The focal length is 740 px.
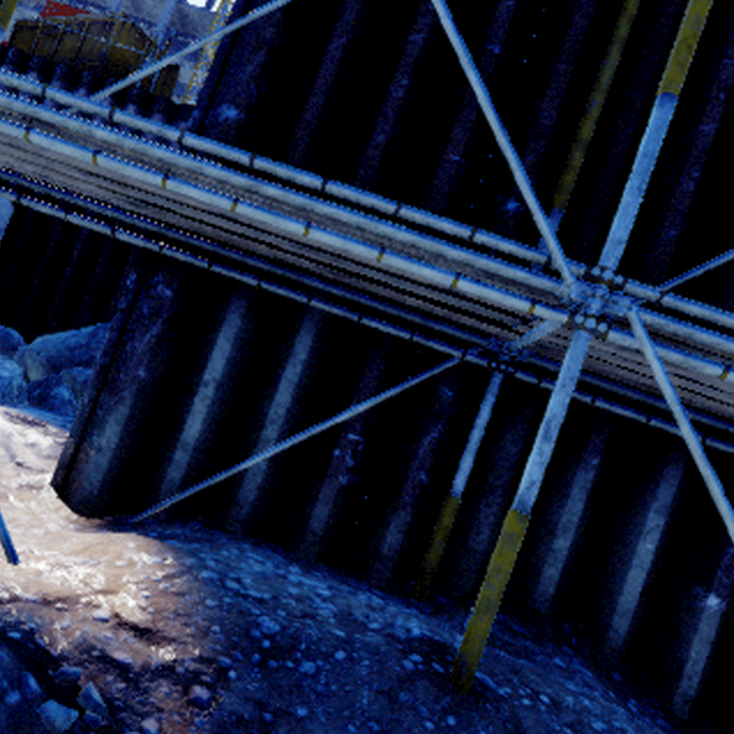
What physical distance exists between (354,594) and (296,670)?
3.10ft

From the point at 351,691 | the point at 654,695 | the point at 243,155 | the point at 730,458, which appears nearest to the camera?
the point at 351,691

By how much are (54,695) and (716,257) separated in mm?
4693

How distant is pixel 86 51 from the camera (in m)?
14.7

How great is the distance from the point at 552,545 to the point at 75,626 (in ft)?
10.6

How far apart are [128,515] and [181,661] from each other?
2292 millimetres

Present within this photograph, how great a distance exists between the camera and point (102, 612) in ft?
9.17

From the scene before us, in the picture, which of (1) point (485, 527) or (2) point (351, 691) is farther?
(1) point (485, 527)

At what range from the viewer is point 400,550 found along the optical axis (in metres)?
4.84

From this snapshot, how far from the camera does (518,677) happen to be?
356cm

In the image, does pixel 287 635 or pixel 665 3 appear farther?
pixel 665 3

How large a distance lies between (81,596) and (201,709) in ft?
2.31

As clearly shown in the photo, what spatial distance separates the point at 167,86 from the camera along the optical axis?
15811 millimetres

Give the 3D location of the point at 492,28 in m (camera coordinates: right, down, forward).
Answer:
(0.80, -2.27, 5.33)

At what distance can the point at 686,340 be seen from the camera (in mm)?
3670

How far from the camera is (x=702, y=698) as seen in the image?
16.3ft

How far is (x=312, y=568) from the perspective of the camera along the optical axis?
4.46 metres

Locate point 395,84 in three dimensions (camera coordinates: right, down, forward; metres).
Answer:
(0.15, -1.91, 5.23)

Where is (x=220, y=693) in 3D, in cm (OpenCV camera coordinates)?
(-56, 123, 265)

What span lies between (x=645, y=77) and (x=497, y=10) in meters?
1.08

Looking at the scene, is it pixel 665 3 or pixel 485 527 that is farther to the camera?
pixel 665 3

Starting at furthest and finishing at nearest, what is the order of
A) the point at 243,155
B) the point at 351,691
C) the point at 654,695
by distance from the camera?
the point at 654,695 → the point at 243,155 → the point at 351,691

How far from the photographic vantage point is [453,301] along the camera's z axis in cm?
438
